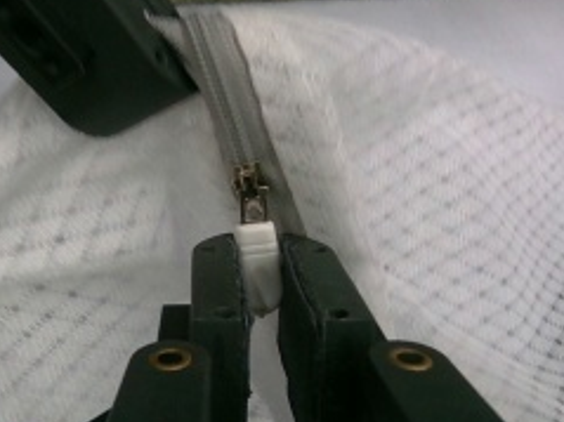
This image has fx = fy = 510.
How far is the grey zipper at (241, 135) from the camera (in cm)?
8.6
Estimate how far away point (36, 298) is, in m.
0.131
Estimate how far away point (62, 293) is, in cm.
13.3
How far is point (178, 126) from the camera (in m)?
0.094
